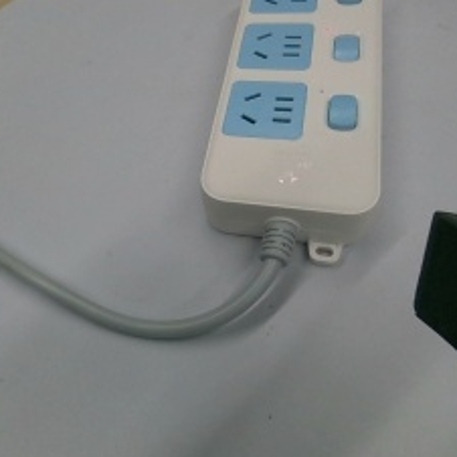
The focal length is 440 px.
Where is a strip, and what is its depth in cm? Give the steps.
Pixel: (294, 110)
Endpoints: (213, 122), (381, 122)
Apparent span = 381 - 213 = 168 px
Real span: about 7.1 cm
Distance = focal length * real span / apparent span = 440 * 7.1 / 168 = 18.6 cm
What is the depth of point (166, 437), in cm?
16.4
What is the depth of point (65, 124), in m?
0.256
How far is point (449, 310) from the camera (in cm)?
8.5
